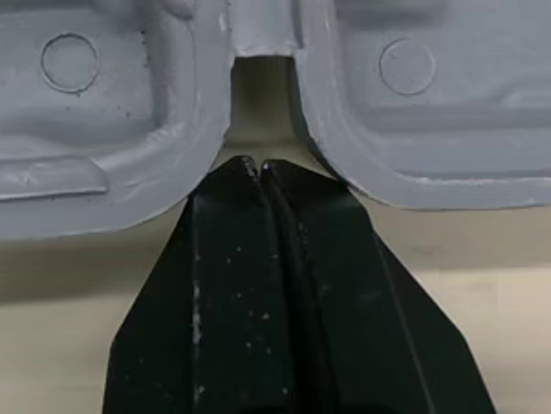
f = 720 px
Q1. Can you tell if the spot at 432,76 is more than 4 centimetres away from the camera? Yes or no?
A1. yes

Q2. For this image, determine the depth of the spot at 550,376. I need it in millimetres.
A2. Roughly 116 millimetres.

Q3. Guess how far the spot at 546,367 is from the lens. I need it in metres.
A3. That's 0.115 metres.

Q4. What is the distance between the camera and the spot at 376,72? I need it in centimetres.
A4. Approximately 9.9 centimetres.

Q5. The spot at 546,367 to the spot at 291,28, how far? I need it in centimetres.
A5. About 6.6 centimetres.

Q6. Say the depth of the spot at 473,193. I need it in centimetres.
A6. Estimated at 8.8 centimetres.

